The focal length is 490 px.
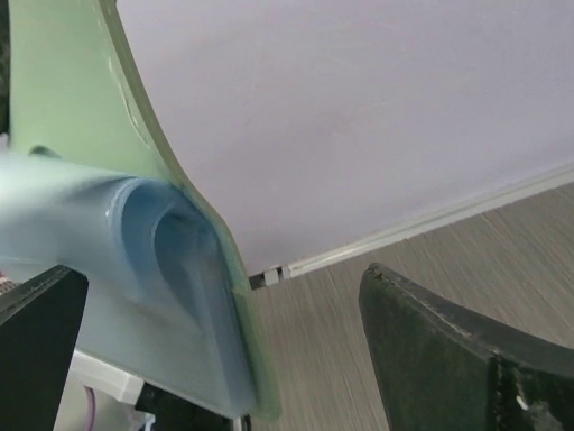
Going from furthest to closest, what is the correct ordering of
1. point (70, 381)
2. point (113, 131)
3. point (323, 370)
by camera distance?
point (70, 381) > point (323, 370) > point (113, 131)

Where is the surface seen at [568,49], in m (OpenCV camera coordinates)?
(0.374, -0.222, 0.694)

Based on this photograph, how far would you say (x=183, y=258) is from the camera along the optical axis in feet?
0.428

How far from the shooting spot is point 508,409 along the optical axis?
0.076 metres

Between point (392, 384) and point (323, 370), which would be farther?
point (323, 370)

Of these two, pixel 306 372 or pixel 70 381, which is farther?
pixel 70 381

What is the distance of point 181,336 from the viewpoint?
0.142 m

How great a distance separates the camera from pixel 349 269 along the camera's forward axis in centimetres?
70.3

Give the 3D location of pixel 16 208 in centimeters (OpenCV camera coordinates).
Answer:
(-7.8, -0.2, 13.1)

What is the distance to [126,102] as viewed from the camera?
12.4cm

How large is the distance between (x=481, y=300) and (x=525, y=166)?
0.968 ft

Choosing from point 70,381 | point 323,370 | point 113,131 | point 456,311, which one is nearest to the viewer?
point 456,311

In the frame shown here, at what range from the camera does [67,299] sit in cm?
12.8

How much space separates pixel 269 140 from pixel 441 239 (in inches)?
10.78

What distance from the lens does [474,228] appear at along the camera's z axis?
27.19 inches

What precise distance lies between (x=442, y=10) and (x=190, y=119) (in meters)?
0.356

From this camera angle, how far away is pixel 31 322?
0.104 meters

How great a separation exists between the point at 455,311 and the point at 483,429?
0.091 ft

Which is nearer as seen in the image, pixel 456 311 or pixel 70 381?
pixel 456 311

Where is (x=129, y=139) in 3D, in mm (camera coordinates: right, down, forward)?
(-42, -20, 126)

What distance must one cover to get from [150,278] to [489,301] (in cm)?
53.8

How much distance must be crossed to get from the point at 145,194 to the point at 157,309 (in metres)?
0.036

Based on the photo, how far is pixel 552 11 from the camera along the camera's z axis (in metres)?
0.662
